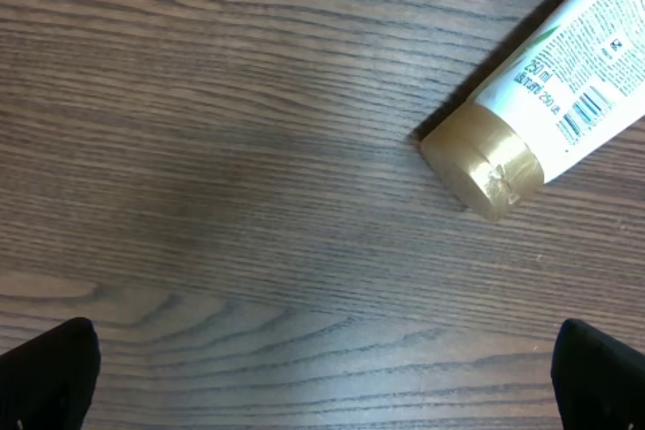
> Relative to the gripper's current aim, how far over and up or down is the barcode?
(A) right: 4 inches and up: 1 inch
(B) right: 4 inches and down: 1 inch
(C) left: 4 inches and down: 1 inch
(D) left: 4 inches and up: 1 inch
A
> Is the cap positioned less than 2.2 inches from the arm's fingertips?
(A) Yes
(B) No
B
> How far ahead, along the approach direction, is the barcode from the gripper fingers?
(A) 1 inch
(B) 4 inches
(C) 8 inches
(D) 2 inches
B
